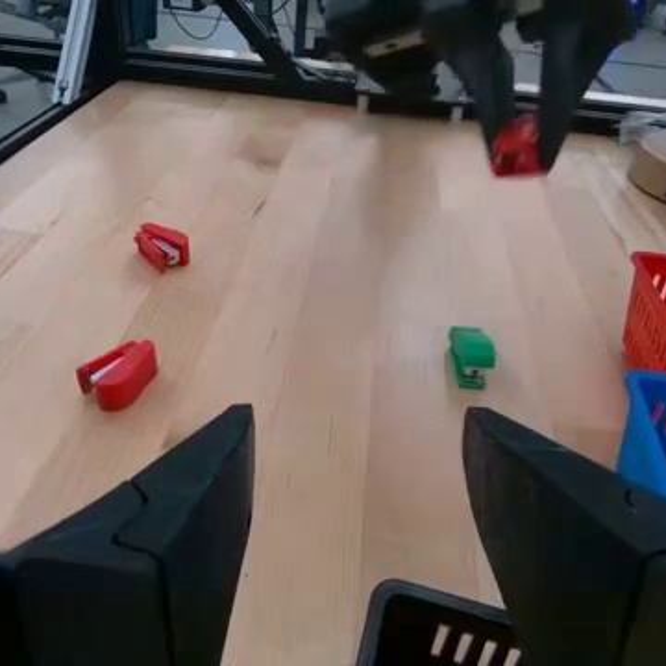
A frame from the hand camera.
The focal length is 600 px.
<question>If we only count the gripper's forward direction, how far is the green stapler from the fingertips? Use inches. Reply in plain English.</question>
<answer>Roughly 8.1 inches.</answer>
<question>Do you need to move left to be aligned with the green stapler? Write 1 for yes and 0 for no.</question>
<answer>0</answer>
